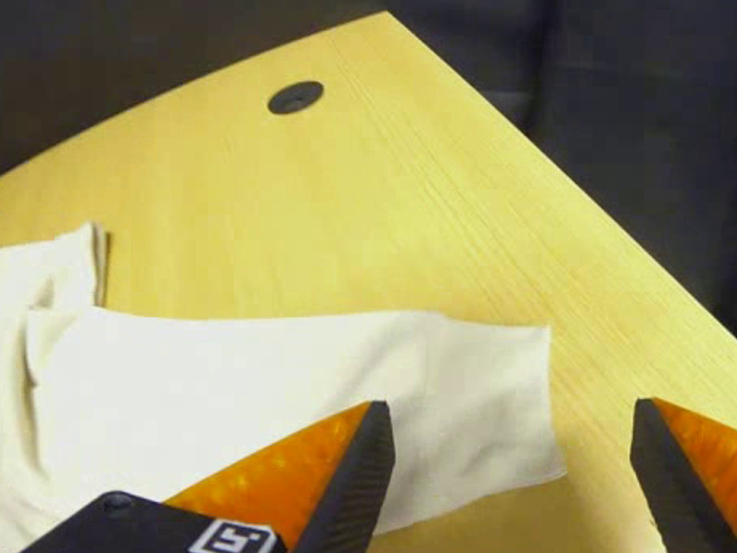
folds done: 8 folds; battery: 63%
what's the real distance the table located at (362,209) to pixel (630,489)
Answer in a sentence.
That's roughly 24 cm.
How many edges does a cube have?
12 edges
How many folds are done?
8 folds
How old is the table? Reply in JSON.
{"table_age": null, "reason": "can't tell from the photo"}
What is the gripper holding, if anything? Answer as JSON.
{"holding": null}
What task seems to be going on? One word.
Folding
